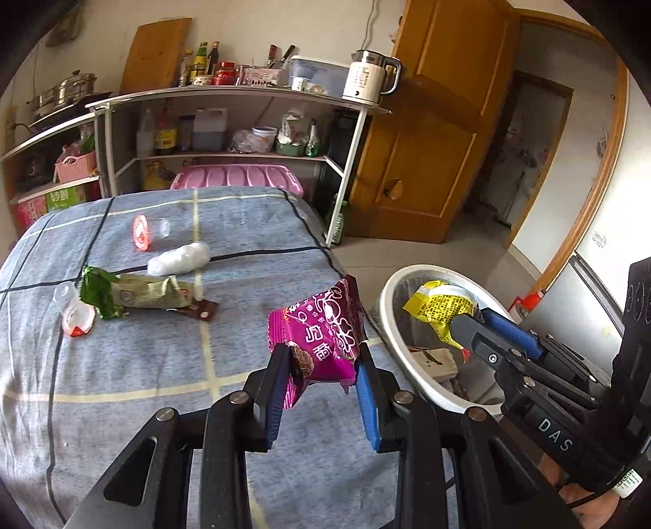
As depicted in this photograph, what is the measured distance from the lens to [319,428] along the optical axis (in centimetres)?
16.4

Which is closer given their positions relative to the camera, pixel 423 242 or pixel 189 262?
pixel 189 262

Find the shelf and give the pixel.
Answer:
(243, 91)

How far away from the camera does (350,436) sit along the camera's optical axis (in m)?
0.163

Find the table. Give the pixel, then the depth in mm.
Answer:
(121,366), 153 mm

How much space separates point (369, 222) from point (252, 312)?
1.233 meters

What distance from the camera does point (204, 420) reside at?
2.70 inches

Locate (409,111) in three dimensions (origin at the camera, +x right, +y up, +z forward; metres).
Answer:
(0.417, 0.832, 0.936)

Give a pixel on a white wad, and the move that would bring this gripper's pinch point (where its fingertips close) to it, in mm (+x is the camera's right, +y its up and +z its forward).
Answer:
(178, 258), offset (-154, 63, 105)

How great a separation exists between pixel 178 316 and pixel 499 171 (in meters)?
3.574

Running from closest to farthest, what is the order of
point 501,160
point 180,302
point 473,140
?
point 180,302 < point 473,140 < point 501,160

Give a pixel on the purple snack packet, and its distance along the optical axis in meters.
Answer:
(321, 325), 0.114 meters

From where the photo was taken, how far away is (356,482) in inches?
5.34

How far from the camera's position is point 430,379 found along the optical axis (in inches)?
8.32

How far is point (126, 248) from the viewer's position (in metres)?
0.253

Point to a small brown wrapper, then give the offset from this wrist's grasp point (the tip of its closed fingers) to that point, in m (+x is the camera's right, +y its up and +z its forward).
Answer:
(199, 311), offset (-0.114, 0.010, 0.082)

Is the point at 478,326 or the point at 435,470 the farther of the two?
the point at 478,326

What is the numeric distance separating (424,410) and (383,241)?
1451 mm

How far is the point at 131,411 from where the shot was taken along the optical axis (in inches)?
5.13

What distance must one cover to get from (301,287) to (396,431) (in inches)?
8.34

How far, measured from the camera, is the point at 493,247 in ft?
6.499

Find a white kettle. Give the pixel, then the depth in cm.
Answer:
[368, 79], 68.4 cm

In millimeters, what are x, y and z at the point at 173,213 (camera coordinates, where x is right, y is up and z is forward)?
(-229, 109, 324)
